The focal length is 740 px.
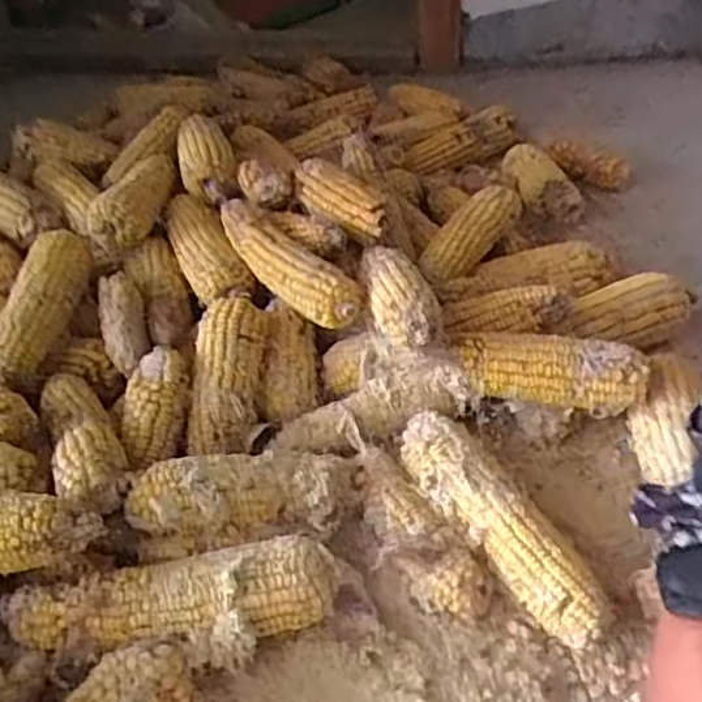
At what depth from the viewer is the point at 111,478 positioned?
0.531m

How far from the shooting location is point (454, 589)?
19.81 inches

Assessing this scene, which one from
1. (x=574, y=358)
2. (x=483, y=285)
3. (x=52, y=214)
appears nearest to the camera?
(x=574, y=358)

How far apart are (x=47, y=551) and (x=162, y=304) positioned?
27.9cm

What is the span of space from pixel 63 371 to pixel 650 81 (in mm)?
1066

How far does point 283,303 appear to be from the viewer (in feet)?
2.272

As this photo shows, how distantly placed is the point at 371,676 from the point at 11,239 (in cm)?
58.6

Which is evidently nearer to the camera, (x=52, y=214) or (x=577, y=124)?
(x=52, y=214)

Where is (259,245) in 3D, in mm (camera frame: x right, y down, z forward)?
(-85, -97, 687)

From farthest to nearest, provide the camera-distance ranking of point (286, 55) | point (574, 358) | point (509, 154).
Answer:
point (286, 55) > point (509, 154) > point (574, 358)

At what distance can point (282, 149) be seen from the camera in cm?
91.5

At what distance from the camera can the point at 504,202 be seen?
0.776 meters

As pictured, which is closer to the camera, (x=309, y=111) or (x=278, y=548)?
(x=278, y=548)

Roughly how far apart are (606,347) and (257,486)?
0.293 m

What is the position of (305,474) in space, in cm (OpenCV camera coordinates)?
(-3.4, 9.2, 55.3)

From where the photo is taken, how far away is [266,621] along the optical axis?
49.0 cm

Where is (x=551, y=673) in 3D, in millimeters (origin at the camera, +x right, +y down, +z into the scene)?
(132, 212, 488)

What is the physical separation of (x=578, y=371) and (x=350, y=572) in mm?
237

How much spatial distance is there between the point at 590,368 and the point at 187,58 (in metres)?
1.315

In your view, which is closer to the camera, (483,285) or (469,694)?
(469,694)

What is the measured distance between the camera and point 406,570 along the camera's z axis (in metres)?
0.527

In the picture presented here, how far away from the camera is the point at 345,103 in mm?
1112

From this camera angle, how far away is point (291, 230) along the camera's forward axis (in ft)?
2.339
